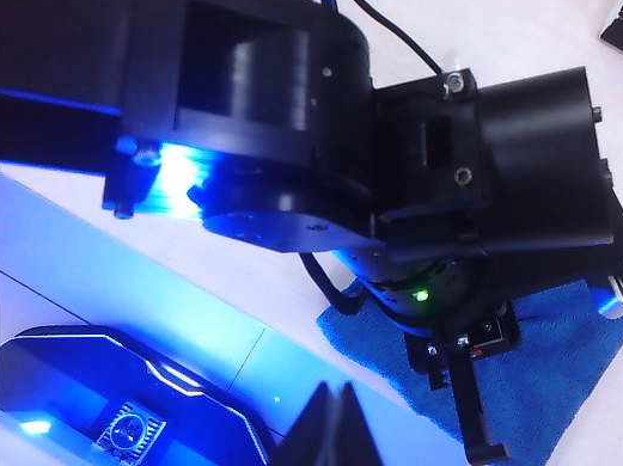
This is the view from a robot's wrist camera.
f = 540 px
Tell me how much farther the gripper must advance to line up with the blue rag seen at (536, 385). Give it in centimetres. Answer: 15.5 centimetres
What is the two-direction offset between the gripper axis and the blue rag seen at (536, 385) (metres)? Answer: right 0.097 metres, down 0.197 metres
